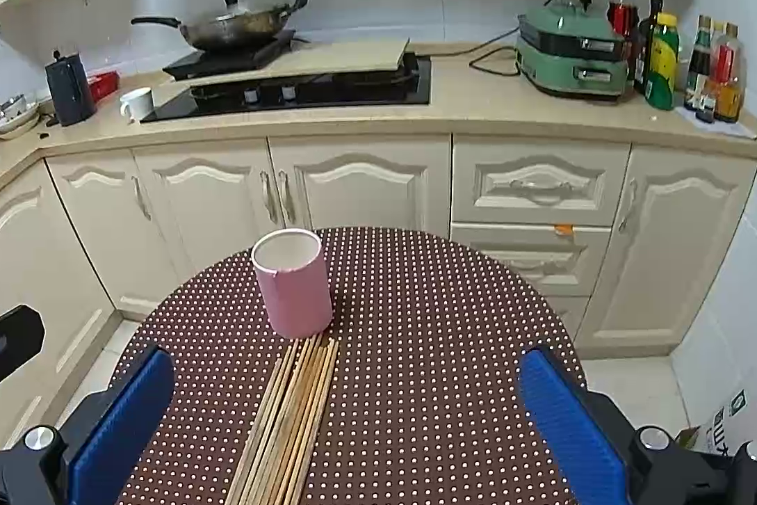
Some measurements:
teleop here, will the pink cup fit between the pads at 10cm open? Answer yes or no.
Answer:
Yes
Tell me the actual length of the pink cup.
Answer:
About 13.0cm
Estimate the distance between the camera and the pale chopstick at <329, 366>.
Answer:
About 46.1cm
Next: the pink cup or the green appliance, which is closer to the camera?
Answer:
The pink cup
